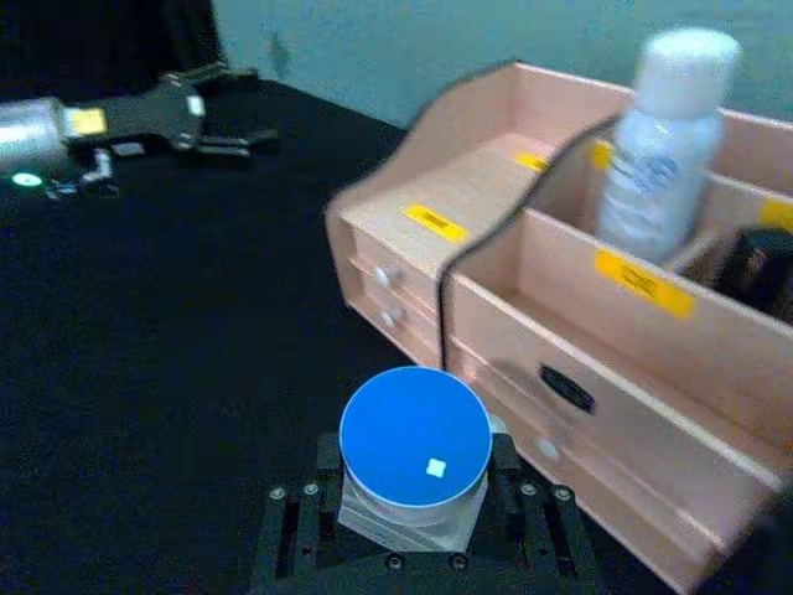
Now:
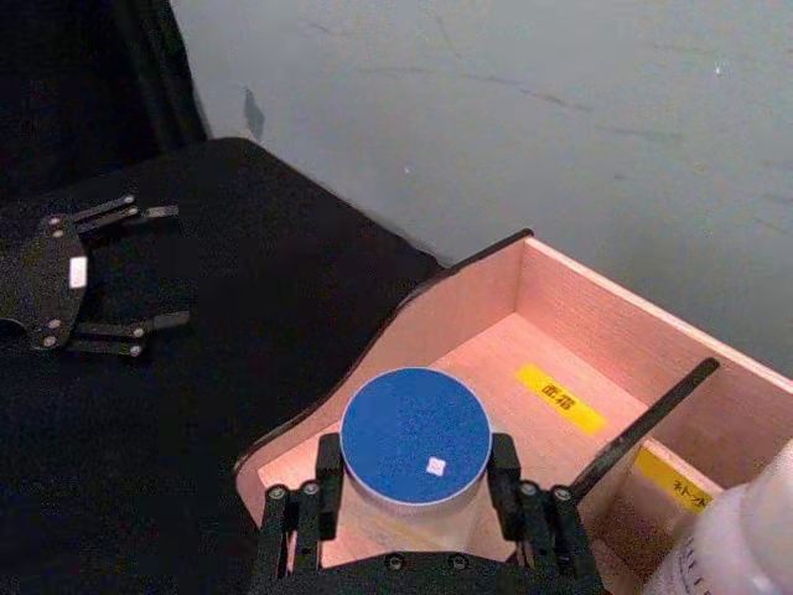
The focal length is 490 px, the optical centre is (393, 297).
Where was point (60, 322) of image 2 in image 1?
[188, 134]
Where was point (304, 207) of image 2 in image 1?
[330, 120]
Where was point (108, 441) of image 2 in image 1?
[203, 264]
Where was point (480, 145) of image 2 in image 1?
[478, 30]
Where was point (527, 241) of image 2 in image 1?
[517, 64]
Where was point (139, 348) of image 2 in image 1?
[246, 152]
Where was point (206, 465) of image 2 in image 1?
[282, 270]
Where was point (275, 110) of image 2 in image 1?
[300, 45]
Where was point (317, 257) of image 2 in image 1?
[347, 150]
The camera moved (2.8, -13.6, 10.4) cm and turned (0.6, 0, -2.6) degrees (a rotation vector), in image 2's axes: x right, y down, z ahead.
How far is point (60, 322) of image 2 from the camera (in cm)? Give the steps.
Match in image 1: (188, 134)
Lens distortion: small
Corrected for the turn = (188, 134) rotated by (-0.6, 0, 2.6) degrees = (196, 131)
Disparity in y = 131 − 322 = -191 px
Pixels from centre = 131 − 297 = -166 px
Depth = (focal length × move down − pixels from centre × move ahead) / disparity = (490 × (-13.6) − (-166) × 10.4) / (-191) = (-6664 − (-1726.4)) / (-191) = -4937.6 / (-191) = 25.9 cm
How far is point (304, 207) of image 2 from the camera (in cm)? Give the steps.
Match in image 1: (330, 120)
Lens distortion: small
Corrected for the turn = (330, 120) rotated by (-0.6, 0, 2.6) degrees = (338, 123)
Disparity in y = 123 − 207 = -84 px
Pixels from centre = 123 − 297 = -174 px
Depth = (focal length × move down − pixels from centre × move ahead) / disparity = (490 × (-13.6) − (-174) × 10.4) / (-84) = (-6664 − (-1809.6)) / (-84) = -4854.4 / (-84) = 57.8 cm
